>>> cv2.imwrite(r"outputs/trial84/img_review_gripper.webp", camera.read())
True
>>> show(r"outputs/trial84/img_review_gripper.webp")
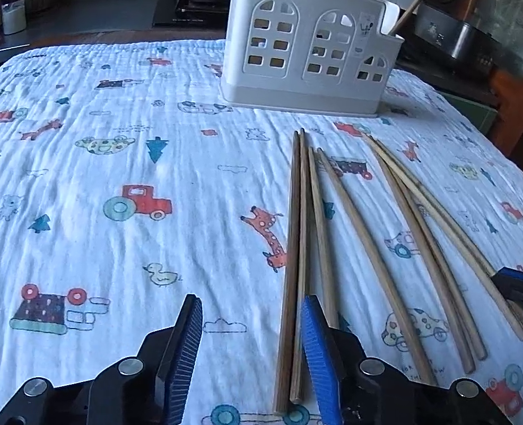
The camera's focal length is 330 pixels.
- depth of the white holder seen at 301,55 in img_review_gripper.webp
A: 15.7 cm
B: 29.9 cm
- B
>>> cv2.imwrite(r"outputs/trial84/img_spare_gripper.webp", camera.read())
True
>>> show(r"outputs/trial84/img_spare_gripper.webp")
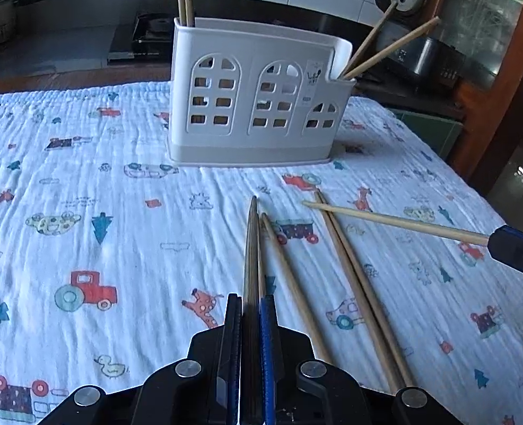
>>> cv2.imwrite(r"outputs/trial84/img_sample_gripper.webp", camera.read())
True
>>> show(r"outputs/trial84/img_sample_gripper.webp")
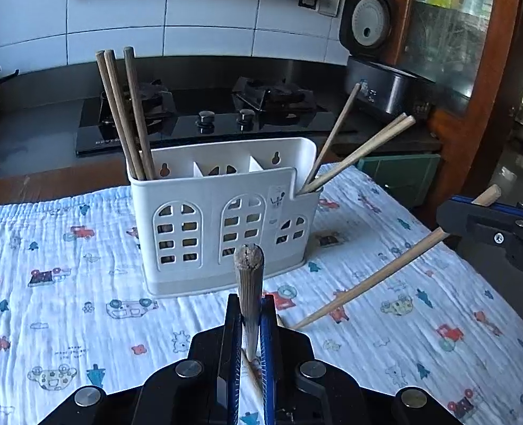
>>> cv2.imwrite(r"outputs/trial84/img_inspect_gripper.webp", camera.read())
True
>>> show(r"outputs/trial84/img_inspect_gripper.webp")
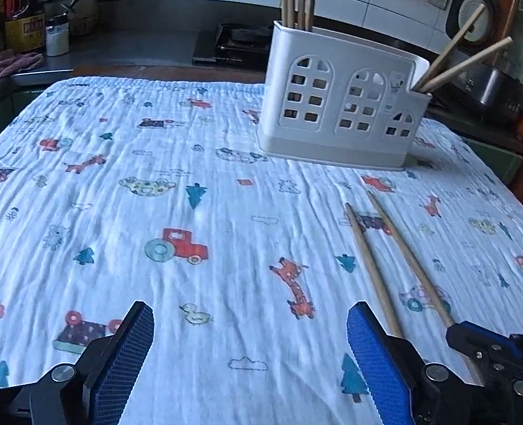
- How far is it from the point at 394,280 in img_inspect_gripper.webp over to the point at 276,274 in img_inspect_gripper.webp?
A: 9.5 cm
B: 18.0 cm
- A
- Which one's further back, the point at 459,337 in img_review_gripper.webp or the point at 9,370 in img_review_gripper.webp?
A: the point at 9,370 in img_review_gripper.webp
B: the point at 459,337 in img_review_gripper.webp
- B
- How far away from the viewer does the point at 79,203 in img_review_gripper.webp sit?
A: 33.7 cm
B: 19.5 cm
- B
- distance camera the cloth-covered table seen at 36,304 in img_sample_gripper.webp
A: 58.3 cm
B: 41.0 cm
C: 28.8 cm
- C
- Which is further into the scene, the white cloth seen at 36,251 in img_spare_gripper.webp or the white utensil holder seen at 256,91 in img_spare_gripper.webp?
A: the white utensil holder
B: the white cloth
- A
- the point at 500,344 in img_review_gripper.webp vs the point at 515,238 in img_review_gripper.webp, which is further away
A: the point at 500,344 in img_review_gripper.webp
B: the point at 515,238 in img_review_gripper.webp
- B
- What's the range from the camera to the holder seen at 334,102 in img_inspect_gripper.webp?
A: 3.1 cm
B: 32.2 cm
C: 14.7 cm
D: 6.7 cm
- B
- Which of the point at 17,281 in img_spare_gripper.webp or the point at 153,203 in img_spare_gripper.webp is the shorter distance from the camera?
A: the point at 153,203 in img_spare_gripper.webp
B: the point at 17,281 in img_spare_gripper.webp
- B
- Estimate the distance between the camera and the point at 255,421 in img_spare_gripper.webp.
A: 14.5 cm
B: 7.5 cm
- B
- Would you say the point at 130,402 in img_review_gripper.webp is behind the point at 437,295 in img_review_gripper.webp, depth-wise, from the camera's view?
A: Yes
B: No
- B
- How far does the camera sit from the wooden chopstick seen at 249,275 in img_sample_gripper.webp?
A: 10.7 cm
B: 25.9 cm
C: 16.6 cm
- A
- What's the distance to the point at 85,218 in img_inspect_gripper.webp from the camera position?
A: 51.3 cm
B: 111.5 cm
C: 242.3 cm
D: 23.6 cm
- D
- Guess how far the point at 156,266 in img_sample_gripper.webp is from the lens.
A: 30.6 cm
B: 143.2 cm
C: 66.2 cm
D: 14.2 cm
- A
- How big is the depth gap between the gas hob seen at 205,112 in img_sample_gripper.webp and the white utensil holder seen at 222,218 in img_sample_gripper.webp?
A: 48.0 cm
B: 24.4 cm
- A
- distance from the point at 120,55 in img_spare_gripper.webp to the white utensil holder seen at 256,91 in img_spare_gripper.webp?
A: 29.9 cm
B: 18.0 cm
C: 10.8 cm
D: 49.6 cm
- D
